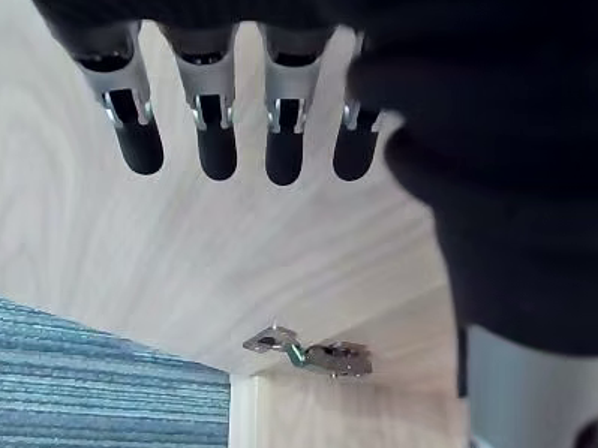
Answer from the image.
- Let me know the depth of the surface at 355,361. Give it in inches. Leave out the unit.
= 14.6
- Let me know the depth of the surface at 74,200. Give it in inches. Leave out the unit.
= 9.1
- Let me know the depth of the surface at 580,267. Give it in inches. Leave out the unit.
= 1.9
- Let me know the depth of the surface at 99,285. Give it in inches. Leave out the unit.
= 12.3
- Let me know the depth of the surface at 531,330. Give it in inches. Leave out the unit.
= 2.1
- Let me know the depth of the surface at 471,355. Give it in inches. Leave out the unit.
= 2.4
